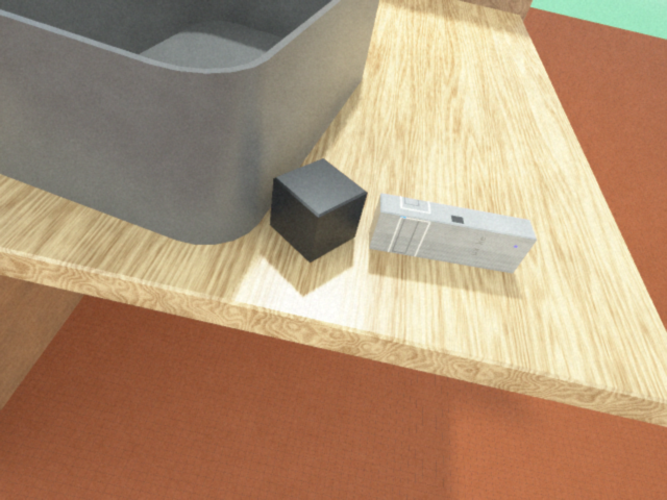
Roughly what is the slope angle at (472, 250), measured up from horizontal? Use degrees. about 90 degrees
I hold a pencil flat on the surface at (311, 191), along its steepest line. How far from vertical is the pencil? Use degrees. about 90 degrees
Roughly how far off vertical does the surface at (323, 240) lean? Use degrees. about 0 degrees
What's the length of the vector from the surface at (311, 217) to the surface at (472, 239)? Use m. about 0.116 m
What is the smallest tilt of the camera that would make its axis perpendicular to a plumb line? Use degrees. about 46 degrees
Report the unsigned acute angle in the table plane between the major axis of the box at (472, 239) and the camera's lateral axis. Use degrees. about 4 degrees
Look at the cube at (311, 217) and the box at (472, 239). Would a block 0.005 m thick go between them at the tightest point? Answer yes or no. yes
